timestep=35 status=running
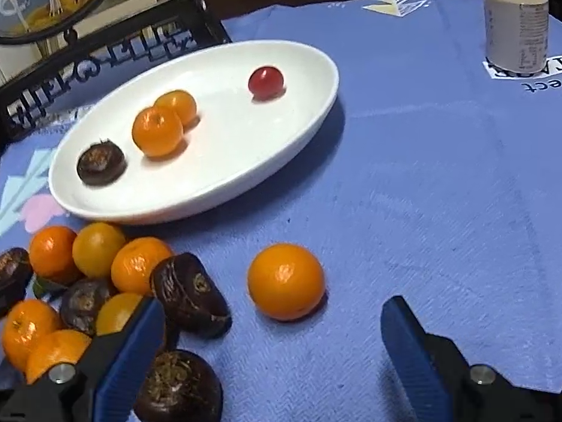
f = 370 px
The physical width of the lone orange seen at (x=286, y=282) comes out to 3.4 centimetres.
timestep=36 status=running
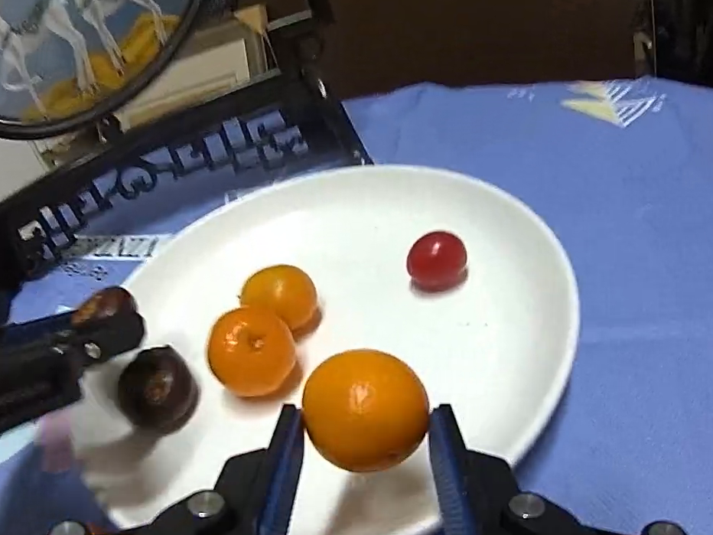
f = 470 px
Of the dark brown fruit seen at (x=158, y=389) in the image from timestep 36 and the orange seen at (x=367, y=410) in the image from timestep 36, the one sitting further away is the dark brown fruit.
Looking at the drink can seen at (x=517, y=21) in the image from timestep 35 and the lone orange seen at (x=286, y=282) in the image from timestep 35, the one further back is the drink can.
